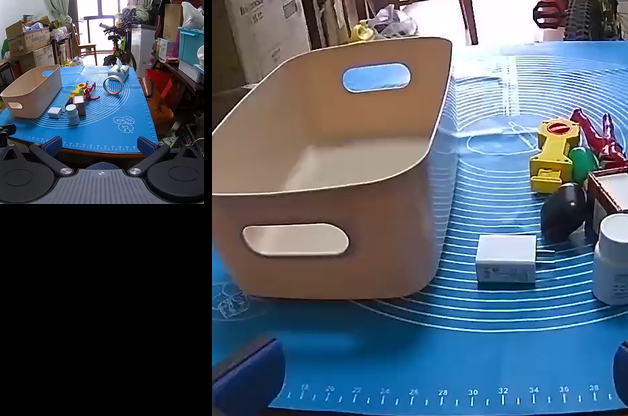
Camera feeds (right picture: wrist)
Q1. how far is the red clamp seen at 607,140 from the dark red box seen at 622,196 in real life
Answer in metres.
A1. Around 0.12 metres.

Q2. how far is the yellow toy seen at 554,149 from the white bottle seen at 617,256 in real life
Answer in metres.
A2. Around 0.19 metres.

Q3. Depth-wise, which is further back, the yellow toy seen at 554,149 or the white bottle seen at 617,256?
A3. The yellow toy.

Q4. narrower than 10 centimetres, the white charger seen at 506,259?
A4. Yes.

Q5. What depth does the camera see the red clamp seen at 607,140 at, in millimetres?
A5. Around 472 millimetres.

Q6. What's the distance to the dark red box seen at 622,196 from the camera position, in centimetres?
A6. Around 37 centimetres.

